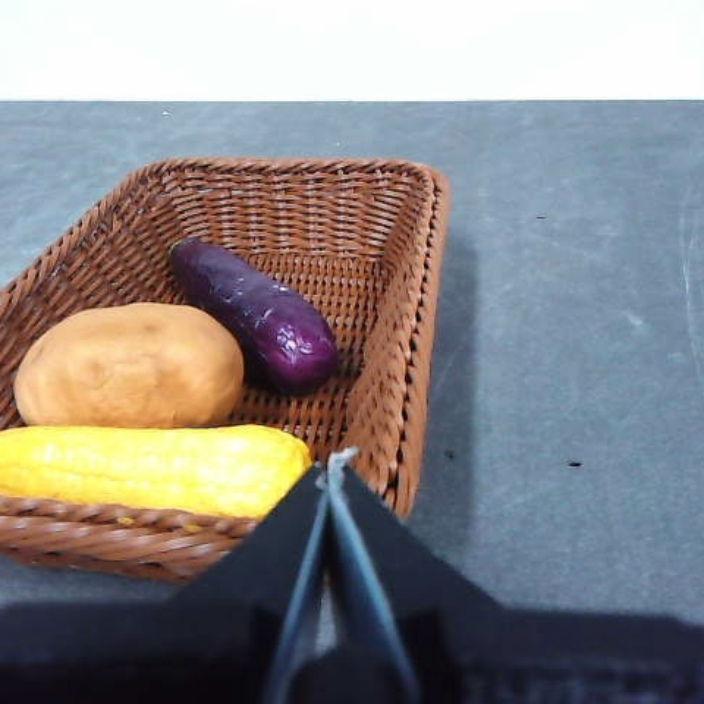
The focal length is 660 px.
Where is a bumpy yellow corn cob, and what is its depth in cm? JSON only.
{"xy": [235, 470], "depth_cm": 21.7}
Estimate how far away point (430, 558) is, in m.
0.091
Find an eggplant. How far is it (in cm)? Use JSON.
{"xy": [285, 336], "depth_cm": 28.8}
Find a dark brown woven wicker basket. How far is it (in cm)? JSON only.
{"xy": [349, 231], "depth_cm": 41.2}
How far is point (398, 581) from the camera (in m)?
0.084
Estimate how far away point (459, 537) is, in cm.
25.9
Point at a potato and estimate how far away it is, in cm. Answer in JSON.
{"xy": [138, 365], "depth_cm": 24.8}
